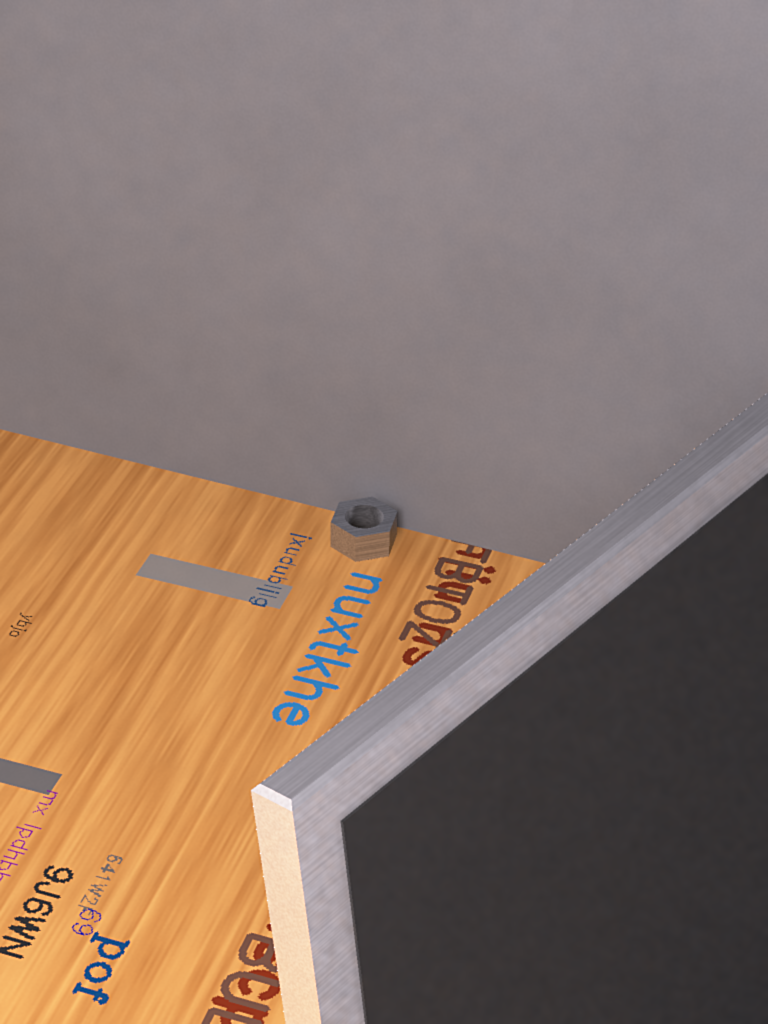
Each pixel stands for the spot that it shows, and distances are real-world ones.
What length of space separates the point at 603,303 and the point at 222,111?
125 mm

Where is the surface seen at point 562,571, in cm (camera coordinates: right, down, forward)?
(2.9, 0.9, 33.5)

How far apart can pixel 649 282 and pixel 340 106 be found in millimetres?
102

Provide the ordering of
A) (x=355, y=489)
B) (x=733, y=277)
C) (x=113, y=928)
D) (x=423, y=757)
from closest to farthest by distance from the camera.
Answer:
(x=423, y=757)
(x=113, y=928)
(x=733, y=277)
(x=355, y=489)

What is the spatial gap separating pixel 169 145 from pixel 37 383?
0.11 meters

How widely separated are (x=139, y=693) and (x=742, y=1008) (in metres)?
0.24

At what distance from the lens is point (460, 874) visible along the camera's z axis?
33.0cm

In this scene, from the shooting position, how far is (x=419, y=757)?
1.023 feet

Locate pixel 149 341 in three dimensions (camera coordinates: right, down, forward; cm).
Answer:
(-7.5, -5.5, 67.3)

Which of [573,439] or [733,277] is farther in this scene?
[573,439]

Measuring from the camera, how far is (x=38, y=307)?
2.238 feet

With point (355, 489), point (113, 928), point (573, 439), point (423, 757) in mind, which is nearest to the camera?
point (423, 757)

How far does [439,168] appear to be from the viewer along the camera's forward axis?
0.60m

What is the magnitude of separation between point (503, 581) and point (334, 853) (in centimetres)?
36.0

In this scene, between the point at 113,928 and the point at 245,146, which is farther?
the point at 245,146

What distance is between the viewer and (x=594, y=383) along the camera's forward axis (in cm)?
62.1

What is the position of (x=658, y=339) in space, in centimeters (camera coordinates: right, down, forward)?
(7.9, -5.0, 60.4)

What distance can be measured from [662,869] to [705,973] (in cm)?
4.0

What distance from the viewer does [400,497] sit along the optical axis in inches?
26.48

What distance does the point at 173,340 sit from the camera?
669mm

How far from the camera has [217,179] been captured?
2.061ft

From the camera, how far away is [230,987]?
1.727 feet
